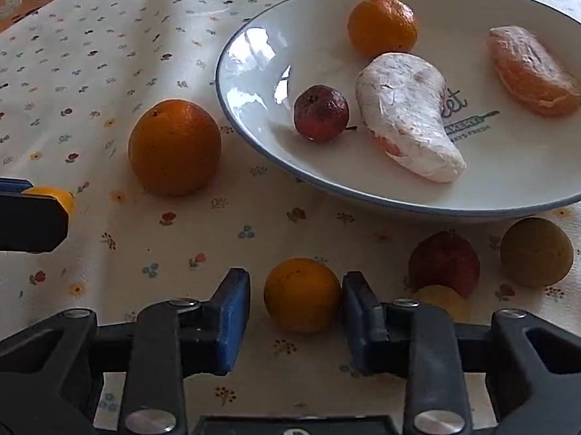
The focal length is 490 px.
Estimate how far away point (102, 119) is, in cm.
27.4
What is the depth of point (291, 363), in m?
0.153
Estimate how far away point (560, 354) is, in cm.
7.2
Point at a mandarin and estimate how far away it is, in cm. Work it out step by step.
Position in the image: (382, 27)
Edge pixels: (346, 32), (415, 19)
Size in pixels = √((415 - 346)² + (32 - 19)²) = 70 px
True size ≈ 4.1 cm
Depth = focal length · true size / size in pixels = 490 · 4.1 / 70 = 28.7 cm
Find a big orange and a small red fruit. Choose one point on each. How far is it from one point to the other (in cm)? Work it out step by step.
Big orange: at (175, 147), depth ≈ 20.3 cm
Small red fruit: at (322, 114), depth ≈ 21.9 cm
Offset across the image ≈ 6.4 cm
Depth offset = 21.9 - 20.3 = 1.6 cm
Total distance = √(offset across the image² + depth offset²) = √(6.4² + 1.6²) = 6.6 cm
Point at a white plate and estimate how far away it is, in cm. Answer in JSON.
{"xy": [282, 58], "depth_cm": 26.8}
